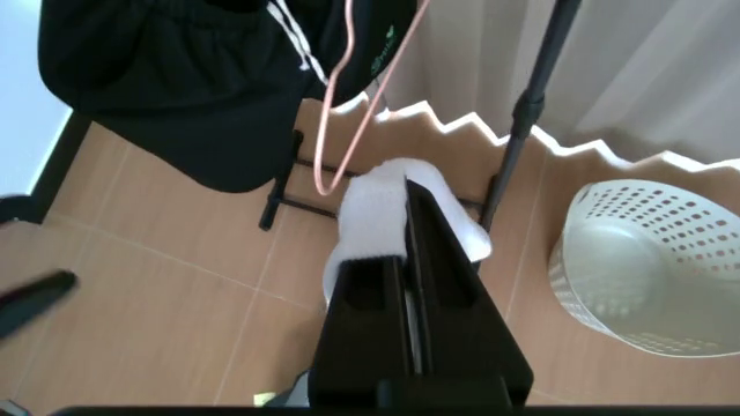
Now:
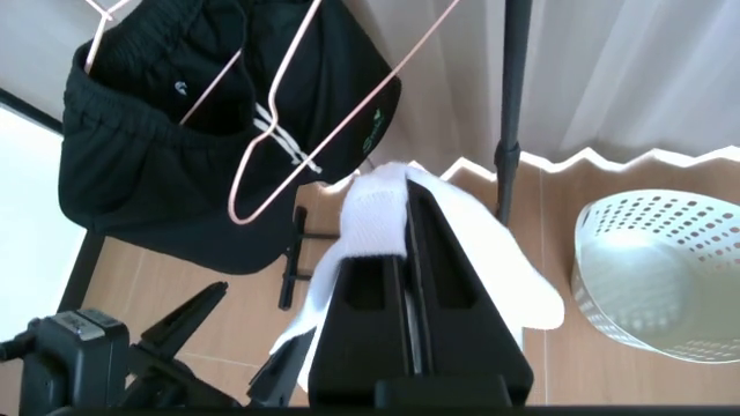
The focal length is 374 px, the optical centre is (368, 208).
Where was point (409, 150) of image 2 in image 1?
[422, 90]
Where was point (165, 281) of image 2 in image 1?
[149, 179]
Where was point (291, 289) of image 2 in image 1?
[274, 211]
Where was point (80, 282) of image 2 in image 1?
[61, 164]
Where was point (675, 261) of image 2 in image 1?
[654, 258]
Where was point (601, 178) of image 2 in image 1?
[607, 169]
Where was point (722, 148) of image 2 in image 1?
[733, 159]
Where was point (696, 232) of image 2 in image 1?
[684, 234]
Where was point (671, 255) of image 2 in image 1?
[651, 251]
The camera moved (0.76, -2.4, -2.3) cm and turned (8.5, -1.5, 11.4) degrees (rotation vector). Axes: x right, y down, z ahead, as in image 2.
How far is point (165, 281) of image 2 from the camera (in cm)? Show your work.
Same point in image 1: (149, 179)
Lens distortion: small
With the camera's turn undone = (149, 179) rotated by (-8.5, 1.5, -11.4) degrees = (164, 277)
Shift in y = 277 − 281 = -4 px, too small to triangulate
Depth by eye ≈ 163.3 cm
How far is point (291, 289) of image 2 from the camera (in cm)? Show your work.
Same point in image 1: (274, 211)
Lens distortion: small
With the camera's turn undone = (274, 211) rotated by (-8.5, 1.5, -11.4) degrees = (291, 284)
Shift in y = 284 − 289 = -5 px, too small to triangulate
Depth by eye ≈ 142.7 cm
